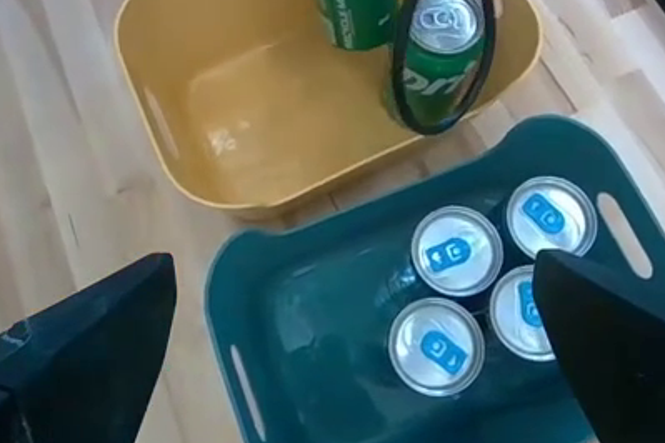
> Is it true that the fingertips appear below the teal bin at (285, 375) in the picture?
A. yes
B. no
B
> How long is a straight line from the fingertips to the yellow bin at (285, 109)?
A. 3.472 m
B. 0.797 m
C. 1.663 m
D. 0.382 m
D
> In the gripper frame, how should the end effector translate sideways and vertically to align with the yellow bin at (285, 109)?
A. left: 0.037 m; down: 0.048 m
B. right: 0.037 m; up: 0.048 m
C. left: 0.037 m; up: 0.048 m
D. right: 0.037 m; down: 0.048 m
A
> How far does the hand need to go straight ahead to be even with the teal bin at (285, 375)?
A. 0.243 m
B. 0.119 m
A
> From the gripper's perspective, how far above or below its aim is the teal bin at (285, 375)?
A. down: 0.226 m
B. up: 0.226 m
A
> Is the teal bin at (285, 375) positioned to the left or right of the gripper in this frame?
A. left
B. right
A
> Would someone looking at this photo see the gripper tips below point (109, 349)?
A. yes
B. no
B
